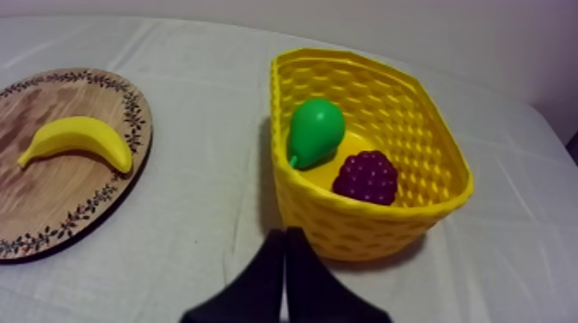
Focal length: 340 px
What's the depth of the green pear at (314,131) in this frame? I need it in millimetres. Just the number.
348
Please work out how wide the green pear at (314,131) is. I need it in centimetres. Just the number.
5.8
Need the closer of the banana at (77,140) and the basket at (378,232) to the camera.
basket
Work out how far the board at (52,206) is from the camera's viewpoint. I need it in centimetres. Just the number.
25.5
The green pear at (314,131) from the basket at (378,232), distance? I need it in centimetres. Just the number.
14.5
